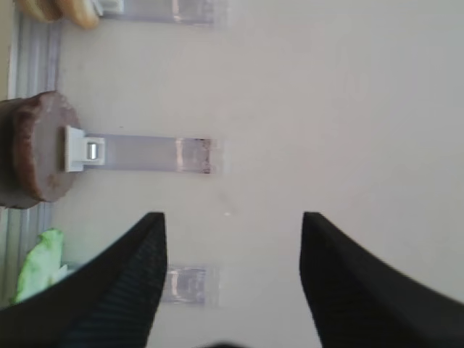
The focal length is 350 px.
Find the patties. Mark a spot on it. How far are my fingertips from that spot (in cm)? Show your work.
Where the fingertips would meet: at (232, 235), depth ≈ 12.2 cm
Patties: at (40, 148), depth ≈ 25.9 cm
Ahead = object depth − fingertip depth = 25.9 − 12.2 = 13.7 cm
Right of the fingertips ≈ -14.0 cm
Down from the fingertips ≈ -3.5 cm
Total distance = √(ahead² + right² + down²) = √(13.7² + (-14.0)² + (-3.5)²) = 19.9 cm
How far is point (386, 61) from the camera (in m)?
0.360
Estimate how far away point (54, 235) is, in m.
0.296
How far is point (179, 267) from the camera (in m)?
0.343
